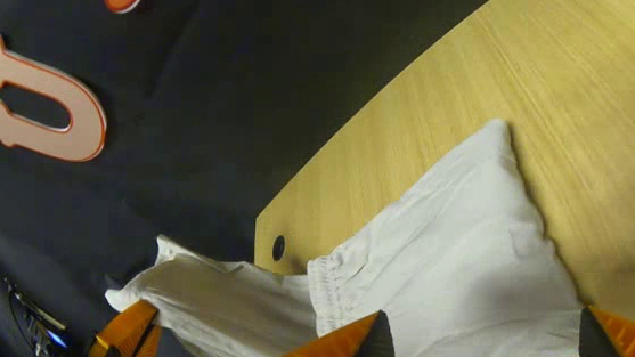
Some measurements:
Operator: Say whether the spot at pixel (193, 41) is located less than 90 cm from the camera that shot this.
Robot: yes
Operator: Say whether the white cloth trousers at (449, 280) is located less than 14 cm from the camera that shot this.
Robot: no
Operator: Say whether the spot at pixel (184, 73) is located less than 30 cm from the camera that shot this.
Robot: no
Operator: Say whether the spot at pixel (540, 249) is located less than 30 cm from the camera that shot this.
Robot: yes
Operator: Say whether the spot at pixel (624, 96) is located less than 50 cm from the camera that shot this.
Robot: yes
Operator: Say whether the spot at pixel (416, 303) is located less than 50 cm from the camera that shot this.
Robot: yes
